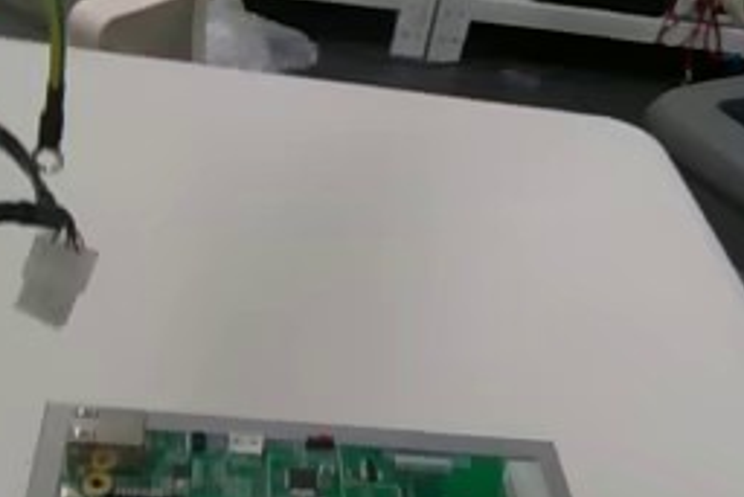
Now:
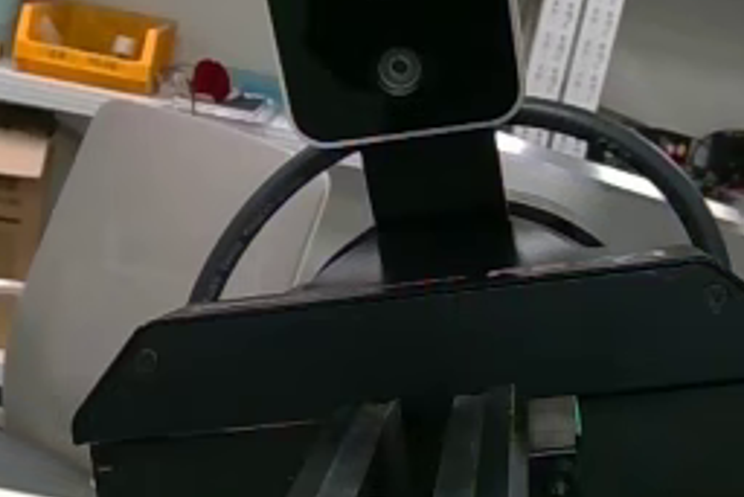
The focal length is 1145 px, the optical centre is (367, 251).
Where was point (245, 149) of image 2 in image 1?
out of view
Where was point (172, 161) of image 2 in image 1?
out of view
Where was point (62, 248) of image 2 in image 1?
out of view
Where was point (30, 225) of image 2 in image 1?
out of view
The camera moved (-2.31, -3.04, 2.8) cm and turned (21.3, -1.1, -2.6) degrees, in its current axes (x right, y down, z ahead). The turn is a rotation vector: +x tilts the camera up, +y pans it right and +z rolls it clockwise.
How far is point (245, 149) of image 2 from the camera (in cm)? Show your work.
Same point in image 1: out of view, so can't triangulate
Estimated depth: about 144.5 cm
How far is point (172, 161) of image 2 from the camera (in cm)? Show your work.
Same point in image 1: out of view, so can't triangulate
Estimated depth: about 148.5 cm
